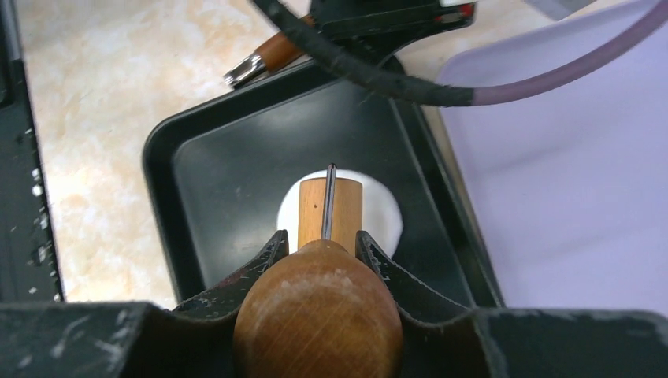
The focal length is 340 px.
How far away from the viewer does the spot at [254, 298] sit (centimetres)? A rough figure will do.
roughly 7 centimetres
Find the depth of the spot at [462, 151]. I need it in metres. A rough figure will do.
roughly 0.29 metres
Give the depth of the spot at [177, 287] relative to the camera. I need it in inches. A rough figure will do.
roughly 11 inches
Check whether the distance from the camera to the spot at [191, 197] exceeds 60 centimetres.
no
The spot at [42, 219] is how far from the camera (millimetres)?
roughly 329 millimetres
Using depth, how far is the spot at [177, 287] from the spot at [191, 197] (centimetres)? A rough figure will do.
roughly 8 centimetres
